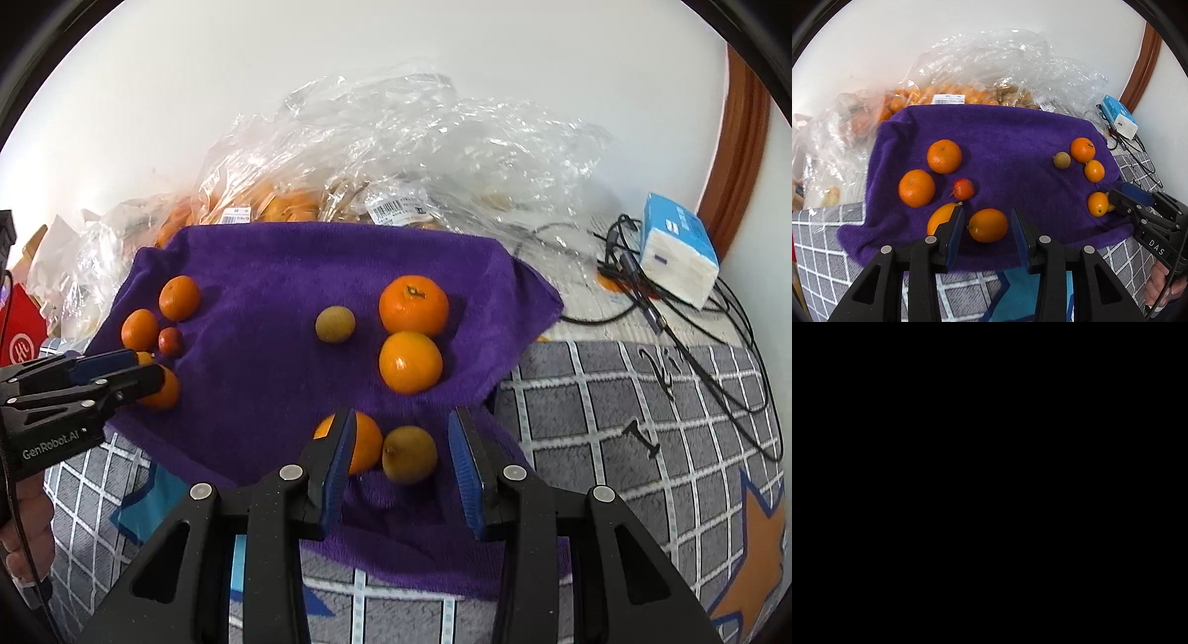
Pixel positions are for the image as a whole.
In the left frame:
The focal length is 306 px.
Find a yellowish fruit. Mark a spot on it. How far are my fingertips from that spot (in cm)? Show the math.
Where the fingertips would meet: at (405, 422), depth: about 12.9 cm
Yellowish fruit: at (409, 453), depth: about 12.7 cm
Ahead = object depth - fingertip depth = 12.7 - 12.9 = -0.2 cm
Right of the fingertips: about 0.2 cm
Down from the fingertips: about 1.5 cm
Total distance = sqrt(ahead^2 + right^2 + down^2) = sqrt((-0.2)^2 + 0.2^2 + 1.5^2) = 1.5 cm
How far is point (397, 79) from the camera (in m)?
0.240
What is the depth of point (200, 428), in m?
0.158
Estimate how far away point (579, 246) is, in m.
0.249
